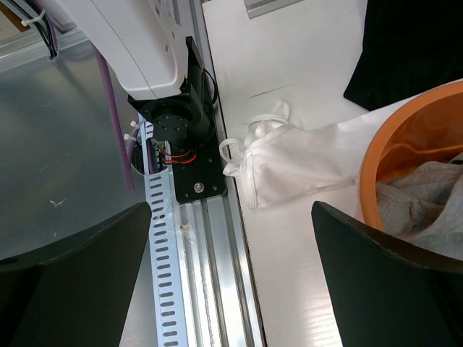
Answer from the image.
What is the depth value of the garment at (420, 204) (centimetres)?
Approximately 21.4 centimetres.
Does reaching the garment at (420, 204) mean moving the hand left or right?
Right.
How far sideways must you move the gripper to be aligned with the white fabric at (285, 162) (centimetres)?
5.8 centimetres to the right.
How deep is the white fabric at (285, 162) relative to the fingertips, in the gripper's pointing direction (centimetres)?
Approximately 12.2 centimetres.
